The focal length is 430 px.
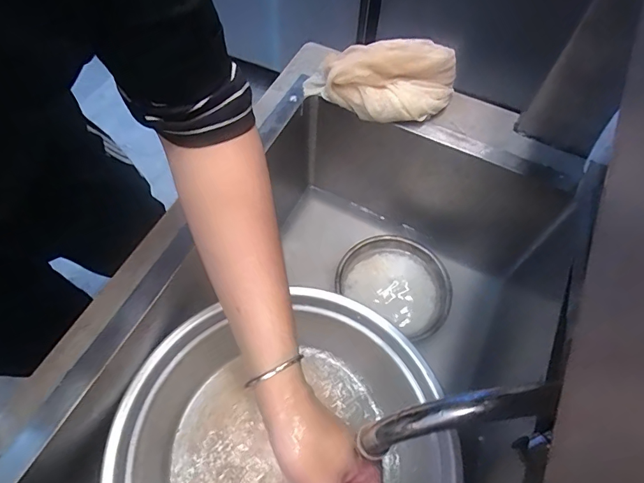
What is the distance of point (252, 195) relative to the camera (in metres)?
0.372

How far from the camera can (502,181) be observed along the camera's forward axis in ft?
2.360

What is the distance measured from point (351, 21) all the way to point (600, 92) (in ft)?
3.340

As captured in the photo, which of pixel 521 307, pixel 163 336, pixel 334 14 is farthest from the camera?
pixel 334 14

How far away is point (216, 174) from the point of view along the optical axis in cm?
37.0

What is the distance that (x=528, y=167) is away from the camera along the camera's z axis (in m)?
0.660

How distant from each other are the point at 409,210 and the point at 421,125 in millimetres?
249

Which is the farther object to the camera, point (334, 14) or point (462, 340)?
point (334, 14)

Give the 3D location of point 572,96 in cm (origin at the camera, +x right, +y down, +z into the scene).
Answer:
(33.1, -19.2, 56.4)

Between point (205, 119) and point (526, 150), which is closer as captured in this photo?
point (205, 119)

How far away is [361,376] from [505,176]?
0.414 metres

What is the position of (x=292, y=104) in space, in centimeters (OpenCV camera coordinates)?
(-4.7, -22.0, 68.7)

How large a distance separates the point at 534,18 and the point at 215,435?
4.315 ft

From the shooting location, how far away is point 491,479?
56.5 cm

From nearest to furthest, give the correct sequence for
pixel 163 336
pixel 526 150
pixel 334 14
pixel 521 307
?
pixel 163 336, pixel 526 150, pixel 521 307, pixel 334 14

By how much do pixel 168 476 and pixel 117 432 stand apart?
0.564 feet

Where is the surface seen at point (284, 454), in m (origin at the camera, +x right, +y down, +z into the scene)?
(-0.029, 0.163, 0.326)

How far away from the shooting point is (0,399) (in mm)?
1136

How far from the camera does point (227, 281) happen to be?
36.3 cm

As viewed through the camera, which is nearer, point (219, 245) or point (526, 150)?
point (219, 245)

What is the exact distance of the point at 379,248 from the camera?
2.703 ft

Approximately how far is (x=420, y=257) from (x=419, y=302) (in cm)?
8.7

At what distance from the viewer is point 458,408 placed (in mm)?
238
